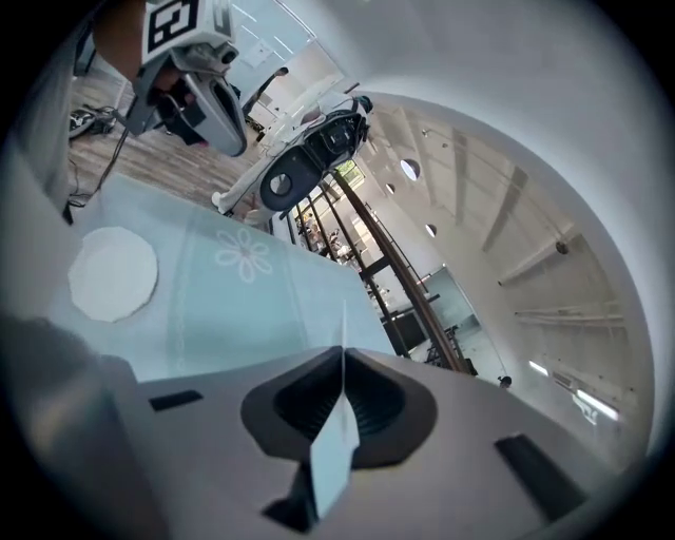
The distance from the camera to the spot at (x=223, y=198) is one hundred seventeen centimetres.
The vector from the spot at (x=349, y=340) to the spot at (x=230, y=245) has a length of forty-three centimetres.
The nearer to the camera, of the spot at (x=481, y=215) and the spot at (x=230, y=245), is the spot at (x=230, y=245).
